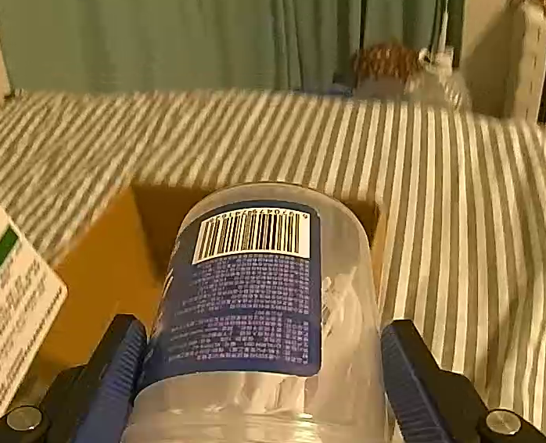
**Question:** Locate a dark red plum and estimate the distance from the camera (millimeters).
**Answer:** This photo doesn't show any dark red plum.

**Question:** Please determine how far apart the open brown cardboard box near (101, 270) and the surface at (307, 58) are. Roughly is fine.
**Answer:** 2173mm

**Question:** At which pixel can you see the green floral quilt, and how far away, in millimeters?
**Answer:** I don't see any green floral quilt in this image.

